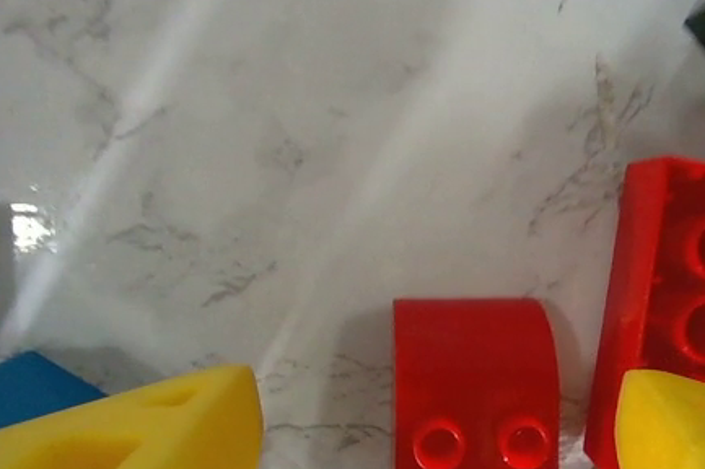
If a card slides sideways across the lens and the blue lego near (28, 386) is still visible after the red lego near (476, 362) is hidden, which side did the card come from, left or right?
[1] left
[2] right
[2]
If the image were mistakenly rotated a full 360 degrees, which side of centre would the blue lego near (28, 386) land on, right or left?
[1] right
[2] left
[2]
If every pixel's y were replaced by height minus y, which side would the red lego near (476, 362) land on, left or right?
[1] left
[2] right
[2]
